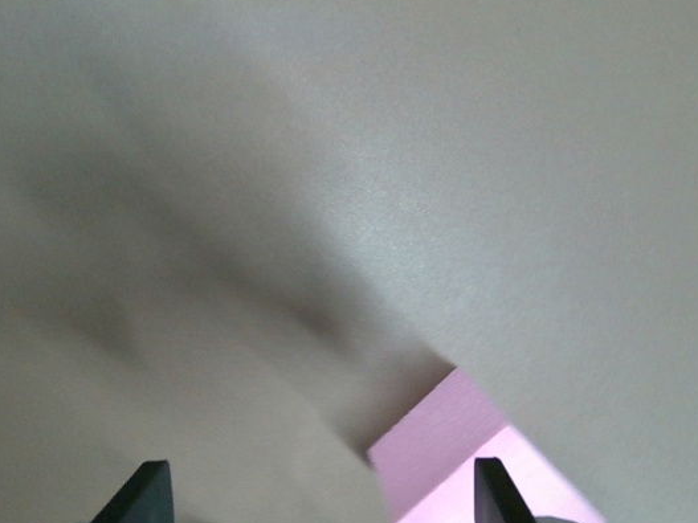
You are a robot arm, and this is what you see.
- Looking at the image, how far left or right of the fingertips is the pink block at pixel (424, 458)? Use a full sentence.
- Seen from the wrist camera, the pink block at pixel (424, 458) is offset from the fingertips by 0.038 m right.
- From the fingertips, how far forward (along the gripper axis) is the pink block at pixel (424, 458)? Use a full sentence.
- Along where the gripper points, the separation between its tips and the pink block at pixel (424, 458) is 0.041 m.
